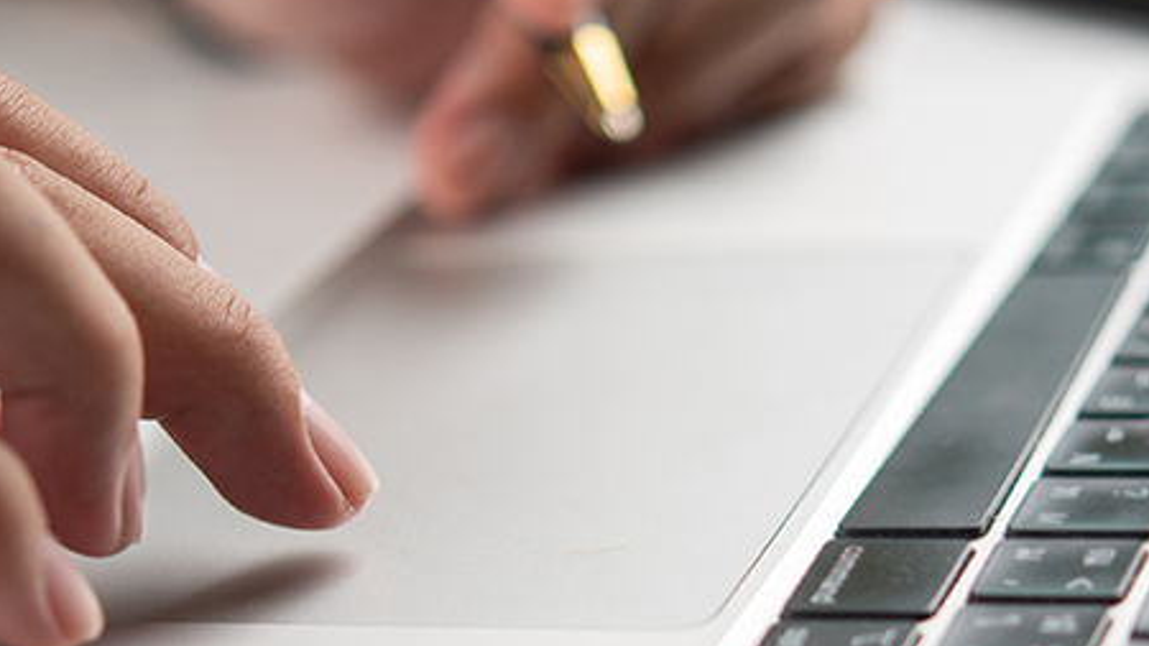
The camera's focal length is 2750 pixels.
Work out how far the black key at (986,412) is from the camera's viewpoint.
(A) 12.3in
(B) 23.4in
(A)
